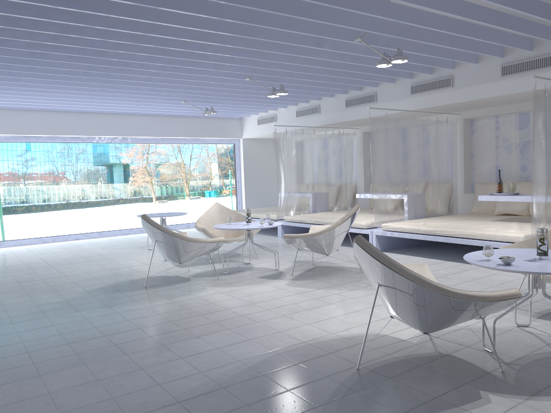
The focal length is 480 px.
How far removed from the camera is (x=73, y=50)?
16.5 ft

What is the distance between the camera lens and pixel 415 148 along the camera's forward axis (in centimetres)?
701

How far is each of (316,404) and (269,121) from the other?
8334 mm

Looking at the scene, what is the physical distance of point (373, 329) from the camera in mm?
3341

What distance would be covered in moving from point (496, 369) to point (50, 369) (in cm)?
256

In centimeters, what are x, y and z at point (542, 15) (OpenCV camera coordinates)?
(244, -175, 438)

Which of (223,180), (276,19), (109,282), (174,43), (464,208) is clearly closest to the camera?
(276,19)

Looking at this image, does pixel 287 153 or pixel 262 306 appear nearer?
pixel 262 306

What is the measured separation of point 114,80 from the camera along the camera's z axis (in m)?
6.65

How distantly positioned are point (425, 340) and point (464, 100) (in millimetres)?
4327

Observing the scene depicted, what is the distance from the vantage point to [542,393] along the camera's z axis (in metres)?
2.32

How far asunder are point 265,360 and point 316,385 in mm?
455

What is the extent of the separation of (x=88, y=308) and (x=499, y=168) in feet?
20.2

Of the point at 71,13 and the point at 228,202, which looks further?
the point at 228,202

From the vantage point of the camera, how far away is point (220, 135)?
10.8m

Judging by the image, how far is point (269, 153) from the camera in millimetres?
11600

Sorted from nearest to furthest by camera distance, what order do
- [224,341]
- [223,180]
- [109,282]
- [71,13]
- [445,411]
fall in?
[445,411] → [224,341] → [71,13] → [109,282] → [223,180]

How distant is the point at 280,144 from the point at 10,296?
193 inches

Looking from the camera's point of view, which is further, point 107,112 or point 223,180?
point 223,180

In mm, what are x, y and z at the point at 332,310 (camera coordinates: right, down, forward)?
(460, 839, 3865)

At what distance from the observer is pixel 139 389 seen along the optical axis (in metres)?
2.53

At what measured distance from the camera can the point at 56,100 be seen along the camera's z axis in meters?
7.84

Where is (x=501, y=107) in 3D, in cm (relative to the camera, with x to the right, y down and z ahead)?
(333, -146, 702)
